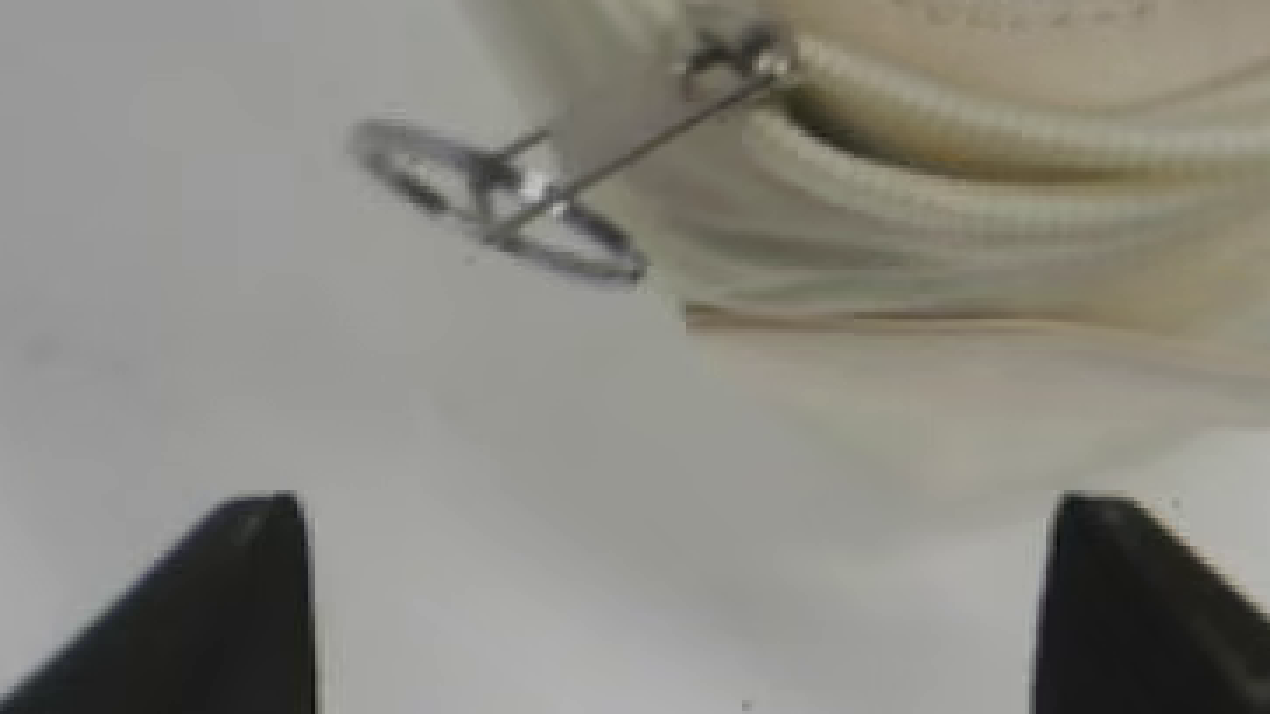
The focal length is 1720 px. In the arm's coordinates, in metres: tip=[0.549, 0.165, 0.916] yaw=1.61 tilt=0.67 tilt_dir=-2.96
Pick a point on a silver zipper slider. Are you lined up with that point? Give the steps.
Silver zipper slider: pixel (736, 68)
Spot straight below the gripper: (758, 667)
Error right in the picture ~ 0.004 m
Error up in the picture ~ 0.047 m
Picture right, in the arm's axes = (cos(yaw), sin(yaw)) = (cos(1.61), sin(1.61)) = (-0.039, 0.999)
Picture up, in the arm's axes = (-sin(yaw), cos(yaw)) = (-0.999, -0.039)
Move = error right * picture right + error up * picture up = 0.004 * (-0.039, 0.999) + 0.047 * (-0.999, -0.039) = (-0.047, 0.002) m
New position = tip + move = (0.549, 0.165) + (-0.047, 0.002) = (0.502, 0.167) m
Length of the move = sqrt((-0.047)**2 + 0.002**2) = 0.047 m
Lined up (within 0.02 m)? 0.047 >= 0.02, so no
